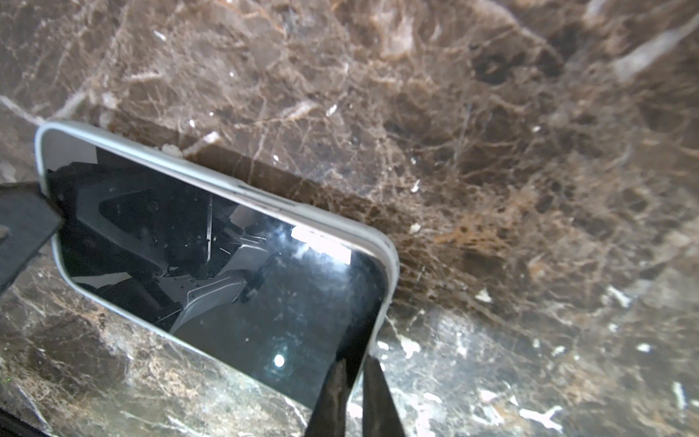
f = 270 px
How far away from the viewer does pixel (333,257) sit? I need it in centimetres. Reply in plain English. Pixel (333,257) has a depth from the camera of 8.7 centimetres.
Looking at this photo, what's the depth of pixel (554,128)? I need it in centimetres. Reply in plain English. The range from the camera to pixel (554,128) is 7.5 centimetres.
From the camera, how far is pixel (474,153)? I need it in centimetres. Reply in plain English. Relative to the camera, pixel (474,153) sits at a depth of 8.2 centimetres.
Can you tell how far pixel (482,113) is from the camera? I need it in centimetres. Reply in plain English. In this image, the depth of pixel (482,113) is roughly 7.9 centimetres.
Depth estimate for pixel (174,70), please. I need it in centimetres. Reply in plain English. The distance from the camera to pixel (174,70) is 9.8 centimetres.
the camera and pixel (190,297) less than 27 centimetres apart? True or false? true
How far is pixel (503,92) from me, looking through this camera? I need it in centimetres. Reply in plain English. In camera coordinates, pixel (503,92) has a depth of 7.6 centimetres.
